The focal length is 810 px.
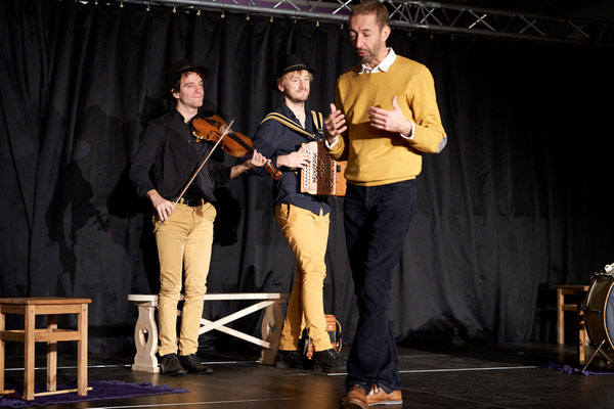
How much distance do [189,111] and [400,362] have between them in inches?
83.0

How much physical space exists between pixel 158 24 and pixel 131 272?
1.78 metres

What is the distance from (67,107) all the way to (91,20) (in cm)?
64

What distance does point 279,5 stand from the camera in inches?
262

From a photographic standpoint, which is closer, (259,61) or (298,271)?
(298,271)

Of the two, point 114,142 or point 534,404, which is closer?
point 534,404

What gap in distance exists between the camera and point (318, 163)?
476 cm

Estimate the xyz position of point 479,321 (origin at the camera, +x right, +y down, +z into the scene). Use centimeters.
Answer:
(144, 98, 680)

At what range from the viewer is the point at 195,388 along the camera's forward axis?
4074 millimetres

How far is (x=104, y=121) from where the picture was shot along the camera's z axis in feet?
18.5

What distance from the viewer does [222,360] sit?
5.36 metres

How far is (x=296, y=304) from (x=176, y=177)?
3.46ft

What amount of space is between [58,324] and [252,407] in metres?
2.45

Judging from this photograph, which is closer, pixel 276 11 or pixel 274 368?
pixel 274 368

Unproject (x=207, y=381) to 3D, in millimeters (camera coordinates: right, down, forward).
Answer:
(-528, 940, 4309)

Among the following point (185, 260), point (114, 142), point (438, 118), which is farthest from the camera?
point (114, 142)

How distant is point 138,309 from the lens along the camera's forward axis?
5.13 m

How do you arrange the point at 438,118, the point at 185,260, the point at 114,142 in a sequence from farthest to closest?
1. the point at 114,142
2. the point at 185,260
3. the point at 438,118

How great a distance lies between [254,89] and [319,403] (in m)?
3.11

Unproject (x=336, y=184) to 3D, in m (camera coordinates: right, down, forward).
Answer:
(0.17, -0.12, 4.83)

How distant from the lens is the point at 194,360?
4.68m

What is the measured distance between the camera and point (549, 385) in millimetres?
4254

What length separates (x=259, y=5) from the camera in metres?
6.62
